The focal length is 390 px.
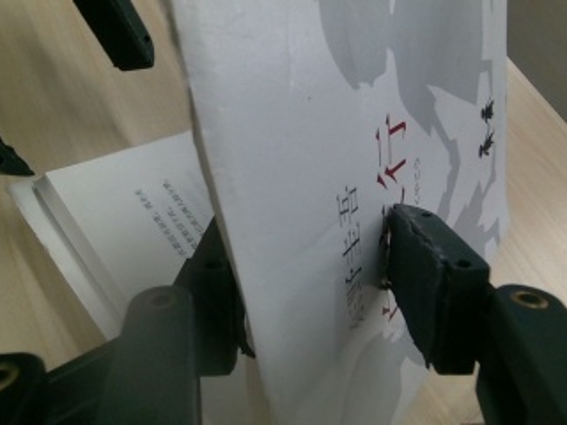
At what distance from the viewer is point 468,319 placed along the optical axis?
0.239 ft

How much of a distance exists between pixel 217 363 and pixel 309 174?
0.043 meters

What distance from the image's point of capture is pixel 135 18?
171 mm

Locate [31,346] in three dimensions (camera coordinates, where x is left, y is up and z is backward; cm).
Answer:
(9.5, -5.0, -14.5)

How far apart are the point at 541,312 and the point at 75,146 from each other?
0.201 metres

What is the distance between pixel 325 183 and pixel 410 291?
34 millimetres

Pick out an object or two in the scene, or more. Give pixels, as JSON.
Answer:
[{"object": "printed pages", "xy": [121, 208]}]

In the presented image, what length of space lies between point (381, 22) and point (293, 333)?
0.071 metres

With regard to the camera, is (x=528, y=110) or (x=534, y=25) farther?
(x=534, y=25)

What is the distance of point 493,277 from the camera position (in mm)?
258

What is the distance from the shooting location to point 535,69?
1.376 metres

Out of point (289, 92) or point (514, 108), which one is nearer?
point (289, 92)

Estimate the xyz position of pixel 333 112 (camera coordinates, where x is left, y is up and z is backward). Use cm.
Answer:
(-1.0, 2.0, -7.6)

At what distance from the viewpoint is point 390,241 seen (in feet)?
0.348

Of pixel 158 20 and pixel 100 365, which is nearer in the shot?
pixel 100 365

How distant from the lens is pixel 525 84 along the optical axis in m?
0.437

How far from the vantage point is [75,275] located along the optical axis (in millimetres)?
153

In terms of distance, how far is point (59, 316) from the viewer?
0.153 m
